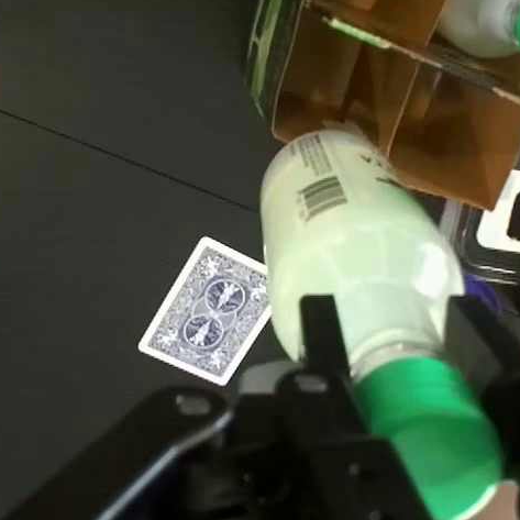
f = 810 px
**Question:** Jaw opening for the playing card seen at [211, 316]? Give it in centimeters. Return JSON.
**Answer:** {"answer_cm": 6.3}

